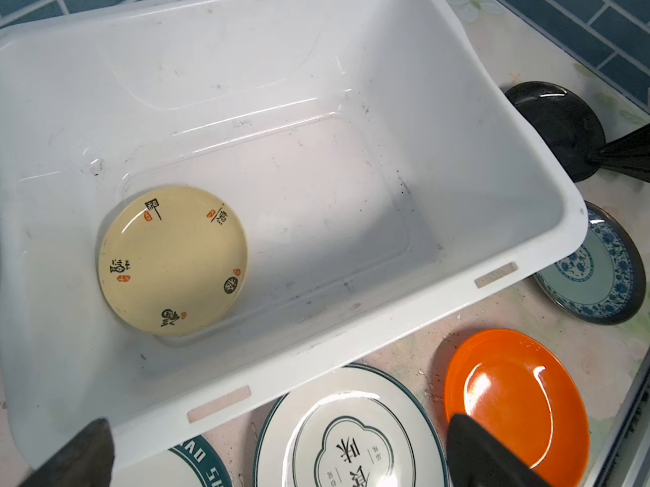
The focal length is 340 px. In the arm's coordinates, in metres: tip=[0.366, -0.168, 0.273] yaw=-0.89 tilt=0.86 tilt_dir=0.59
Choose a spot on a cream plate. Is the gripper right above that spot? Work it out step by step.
Cream plate: pixel (173, 260)
Going straight down, the gripper lands at: (254, 408)
Gap right in the picture ≈ -0.082 m
Gap up in the picture ≈ 0.127 m
Picture right, in the arm's axes = (cos(yaw), sin(yaw)) = (cos(-0.89), sin(-0.89)) = (0.629, -0.777)
Picture up, in the arm's axes = (-sin(yaw), cos(yaw)) = (0.777, 0.629)
Move = gap right · picture right + gap up · picture up = -0.082 · (0.629, -0.777) + 0.127 · (0.777, 0.629) = (0.047, 0.144) m
Goal = tip + move = (0.366, -0.168) + (0.047, 0.144) = (0.413, -0.024) m
Distance to move = √(0.047² + 0.144²) = 0.151 m
Lined up (within 0.02 m)? 0.151 ≥ 0.02, so no
